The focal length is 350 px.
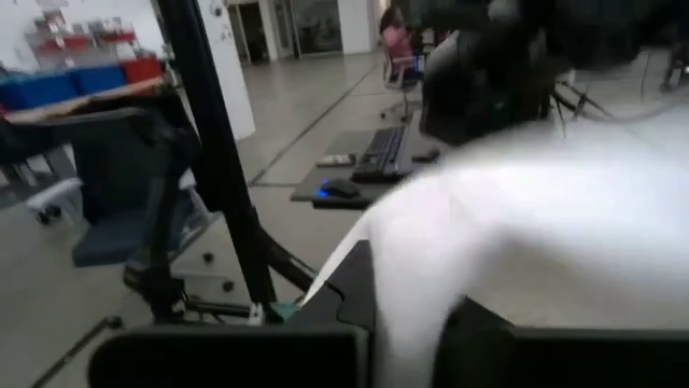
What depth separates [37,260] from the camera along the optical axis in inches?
104.19

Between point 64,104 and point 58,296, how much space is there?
59.35 inches

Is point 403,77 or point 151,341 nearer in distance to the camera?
point 151,341

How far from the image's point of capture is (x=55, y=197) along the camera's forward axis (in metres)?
1.661

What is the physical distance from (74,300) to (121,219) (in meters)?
0.809

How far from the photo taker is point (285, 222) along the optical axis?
106.17 inches

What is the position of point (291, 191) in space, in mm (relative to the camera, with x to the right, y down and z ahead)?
(-484, -39, 3149)

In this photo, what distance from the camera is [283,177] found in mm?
3397

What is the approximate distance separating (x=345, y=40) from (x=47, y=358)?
622.4 centimetres

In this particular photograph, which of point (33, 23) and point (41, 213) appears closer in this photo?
point (41, 213)

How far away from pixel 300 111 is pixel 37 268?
356.6 cm

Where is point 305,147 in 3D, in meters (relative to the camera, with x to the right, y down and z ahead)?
(-0.460, -0.558, 4.041)

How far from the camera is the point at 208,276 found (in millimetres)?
2149

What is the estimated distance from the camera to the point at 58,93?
2733 mm

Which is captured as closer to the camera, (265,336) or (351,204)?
(265,336)

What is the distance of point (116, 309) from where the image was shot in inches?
79.75

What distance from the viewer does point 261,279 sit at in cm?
58.6

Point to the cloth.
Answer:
[517,225]
